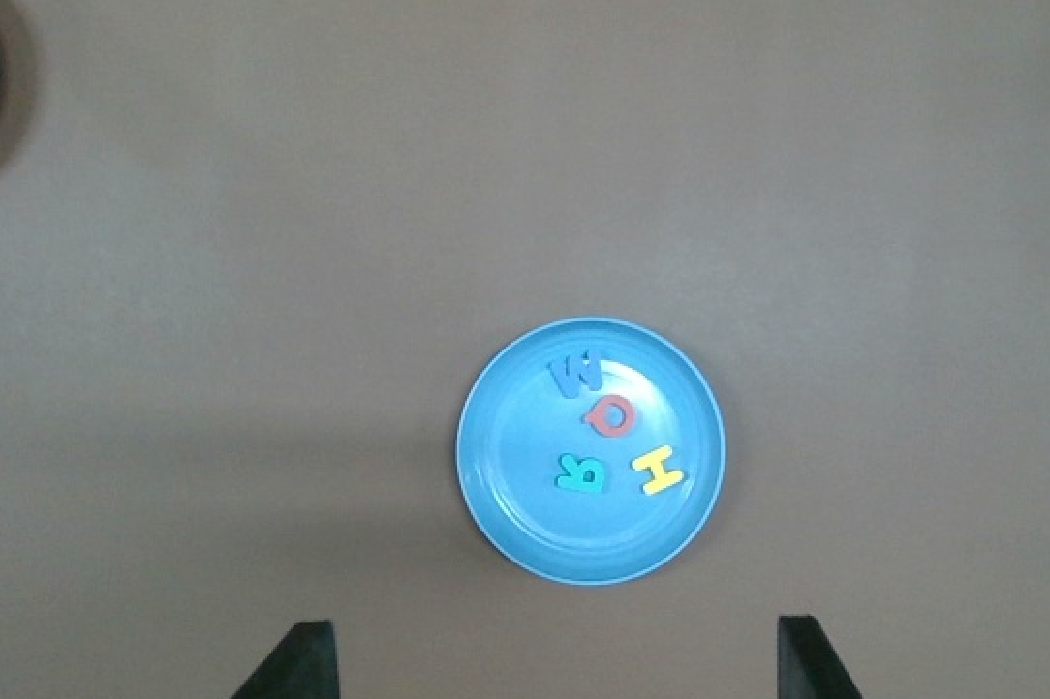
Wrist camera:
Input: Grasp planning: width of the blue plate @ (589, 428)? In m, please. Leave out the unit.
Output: 0.197
